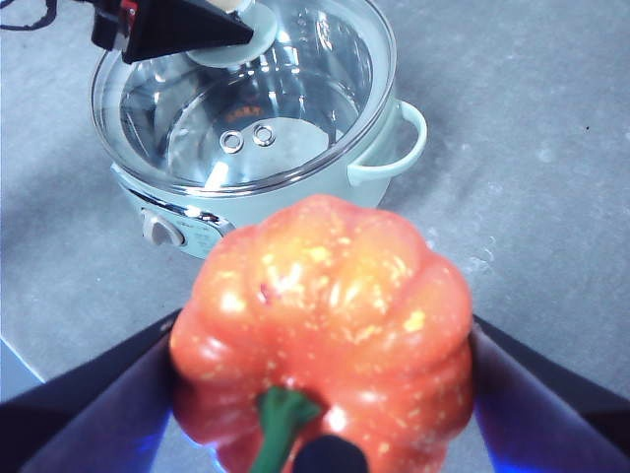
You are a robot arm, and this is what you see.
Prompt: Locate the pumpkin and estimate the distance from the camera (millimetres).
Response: <326, 326>, 90 mm

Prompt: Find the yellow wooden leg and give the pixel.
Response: I don't see a yellow wooden leg.

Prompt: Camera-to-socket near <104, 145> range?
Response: I don't see the socket anywhere in the frame.

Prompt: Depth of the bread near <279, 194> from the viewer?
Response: This photo doesn't show any bread.

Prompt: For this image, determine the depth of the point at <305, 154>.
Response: Somewhere near 445 mm.

